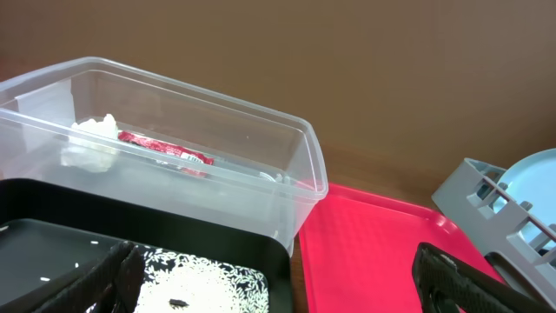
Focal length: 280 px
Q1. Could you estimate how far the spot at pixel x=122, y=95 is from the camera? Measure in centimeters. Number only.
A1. 38.6

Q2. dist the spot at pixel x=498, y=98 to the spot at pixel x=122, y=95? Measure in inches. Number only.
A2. 29.4

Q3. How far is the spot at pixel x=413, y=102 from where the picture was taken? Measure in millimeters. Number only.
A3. 619

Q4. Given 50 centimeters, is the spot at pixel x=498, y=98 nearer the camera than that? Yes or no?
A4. no

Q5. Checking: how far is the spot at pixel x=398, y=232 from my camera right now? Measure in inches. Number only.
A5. 16.8

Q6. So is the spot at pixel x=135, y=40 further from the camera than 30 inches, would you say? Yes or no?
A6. no

